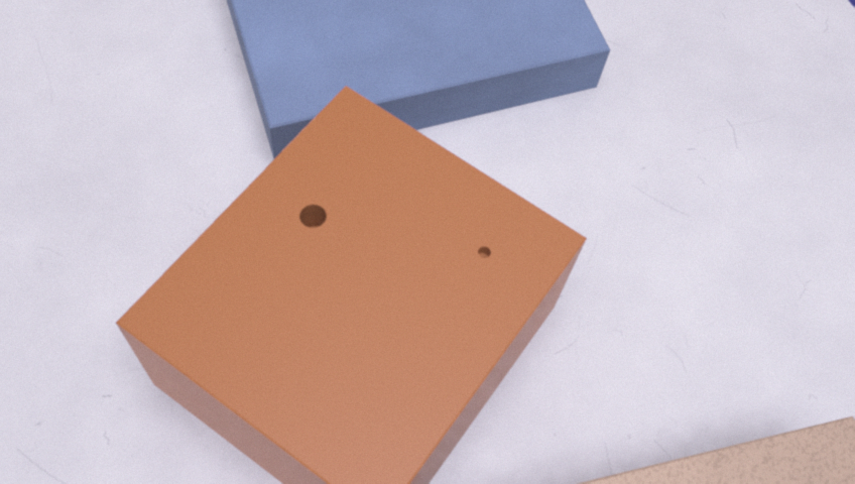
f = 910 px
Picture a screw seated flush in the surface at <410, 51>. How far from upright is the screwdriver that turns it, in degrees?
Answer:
about 0 deg
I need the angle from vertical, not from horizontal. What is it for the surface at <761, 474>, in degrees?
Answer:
about 90 deg
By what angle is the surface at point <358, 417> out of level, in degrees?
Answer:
about 0 deg
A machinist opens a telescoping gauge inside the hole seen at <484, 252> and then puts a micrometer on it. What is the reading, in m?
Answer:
about 0.004 m
